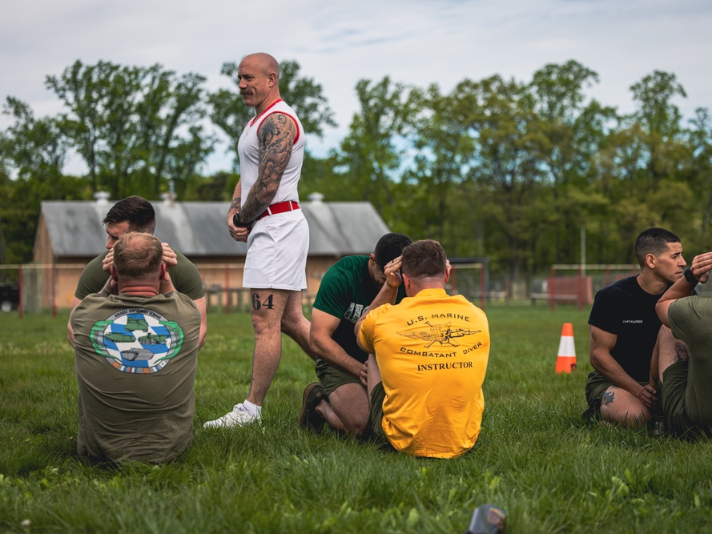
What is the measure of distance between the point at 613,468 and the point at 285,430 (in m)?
2.11

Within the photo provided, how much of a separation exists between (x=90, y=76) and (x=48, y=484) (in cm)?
4867

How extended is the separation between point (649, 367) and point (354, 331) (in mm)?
2141

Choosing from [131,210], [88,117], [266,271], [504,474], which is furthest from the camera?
[88,117]

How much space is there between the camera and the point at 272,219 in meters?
5.76

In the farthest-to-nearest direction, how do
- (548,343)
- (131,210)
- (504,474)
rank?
(548,343), (131,210), (504,474)

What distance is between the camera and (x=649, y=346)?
5.39 metres

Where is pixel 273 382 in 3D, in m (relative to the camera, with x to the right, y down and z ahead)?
(-0.82, 1.14, 7.84)

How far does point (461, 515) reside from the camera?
3179 mm

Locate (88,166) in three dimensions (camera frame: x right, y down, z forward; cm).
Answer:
(-1678, -628, 4985)

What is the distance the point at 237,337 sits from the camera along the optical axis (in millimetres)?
14449

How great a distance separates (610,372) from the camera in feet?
17.4

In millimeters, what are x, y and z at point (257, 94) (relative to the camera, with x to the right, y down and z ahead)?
(-722, -1268, 5798)

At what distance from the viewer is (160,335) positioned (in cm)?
399

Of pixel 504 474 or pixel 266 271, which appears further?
pixel 266 271

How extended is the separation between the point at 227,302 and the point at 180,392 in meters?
25.9

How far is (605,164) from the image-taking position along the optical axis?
51.4m

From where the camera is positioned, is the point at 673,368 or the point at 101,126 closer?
the point at 673,368

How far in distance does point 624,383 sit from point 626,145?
49.1 meters

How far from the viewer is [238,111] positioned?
5099 cm

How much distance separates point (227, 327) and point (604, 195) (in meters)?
42.0

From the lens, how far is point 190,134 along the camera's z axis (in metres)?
51.3

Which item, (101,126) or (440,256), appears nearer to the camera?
(440,256)
